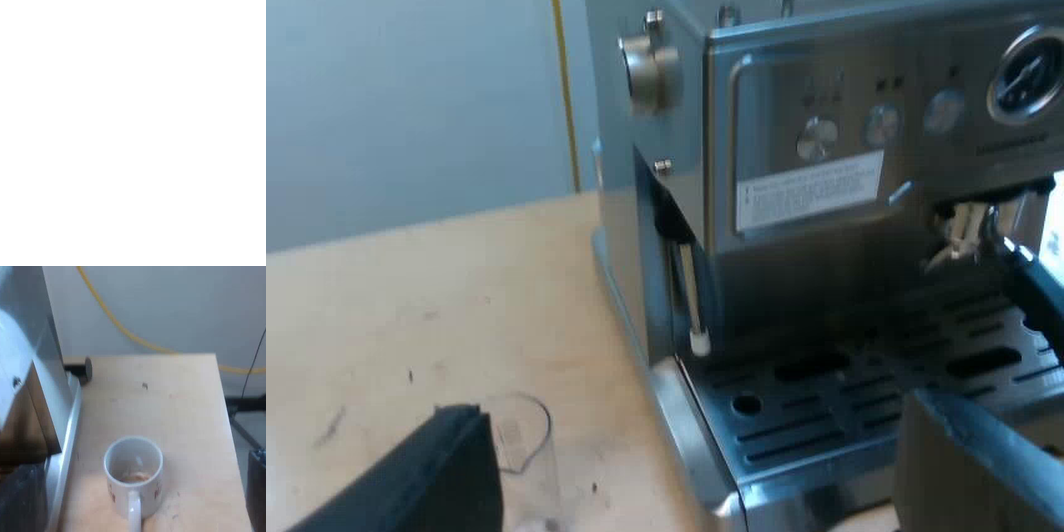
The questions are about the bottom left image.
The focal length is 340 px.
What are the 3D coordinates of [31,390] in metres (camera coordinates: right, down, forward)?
(-0.133, -0.011, 0.450)

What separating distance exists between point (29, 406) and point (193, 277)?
0.88 meters

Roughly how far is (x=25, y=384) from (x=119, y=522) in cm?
24.1

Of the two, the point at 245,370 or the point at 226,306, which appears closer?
the point at 226,306

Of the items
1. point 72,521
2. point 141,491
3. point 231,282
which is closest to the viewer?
point 141,491

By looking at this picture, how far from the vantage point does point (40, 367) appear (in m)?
0.45

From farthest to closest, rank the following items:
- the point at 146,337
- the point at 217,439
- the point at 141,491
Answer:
the point at 146,337 > the point at 217,439 > the point at 141,491

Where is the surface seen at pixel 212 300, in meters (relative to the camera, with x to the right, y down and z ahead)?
(0.285, -0.353, 1.224)

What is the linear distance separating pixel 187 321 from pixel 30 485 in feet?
4.12

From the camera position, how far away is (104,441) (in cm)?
60.9

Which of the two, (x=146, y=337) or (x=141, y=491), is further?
(x=146, y=337)

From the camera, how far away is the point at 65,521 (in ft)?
1.65

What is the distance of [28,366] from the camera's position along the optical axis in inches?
16.05

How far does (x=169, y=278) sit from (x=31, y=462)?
0.87 metres

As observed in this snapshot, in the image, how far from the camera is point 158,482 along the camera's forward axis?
0.46 metres

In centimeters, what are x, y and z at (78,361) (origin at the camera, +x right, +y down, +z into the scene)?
(-12.0, -8.4, 75.0)

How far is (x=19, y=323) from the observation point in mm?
390

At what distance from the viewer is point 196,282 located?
3.852 ft

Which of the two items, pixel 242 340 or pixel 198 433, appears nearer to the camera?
pixel 198 433

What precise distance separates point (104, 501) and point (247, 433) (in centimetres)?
115.7

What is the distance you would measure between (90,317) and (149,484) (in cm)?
96.4

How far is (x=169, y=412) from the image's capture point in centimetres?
65.3

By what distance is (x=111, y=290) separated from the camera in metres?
1.20
